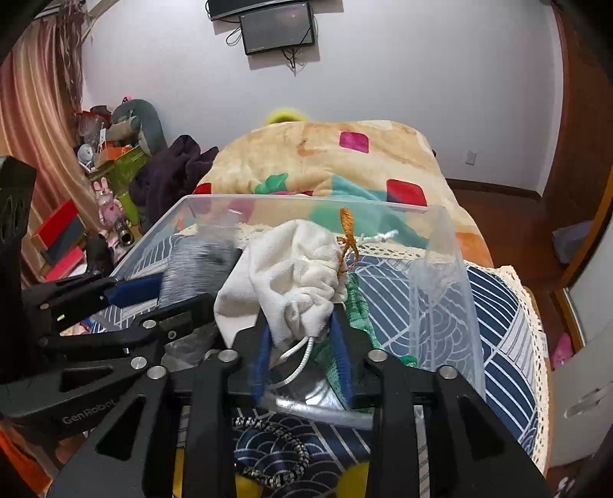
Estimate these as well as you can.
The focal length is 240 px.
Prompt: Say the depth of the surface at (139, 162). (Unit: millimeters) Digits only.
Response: 1248

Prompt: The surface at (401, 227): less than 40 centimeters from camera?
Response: Yep.

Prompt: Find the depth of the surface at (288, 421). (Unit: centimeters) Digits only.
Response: 13.1

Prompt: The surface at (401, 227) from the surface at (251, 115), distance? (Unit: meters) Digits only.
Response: 1.436

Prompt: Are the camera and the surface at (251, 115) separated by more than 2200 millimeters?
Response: Nope.

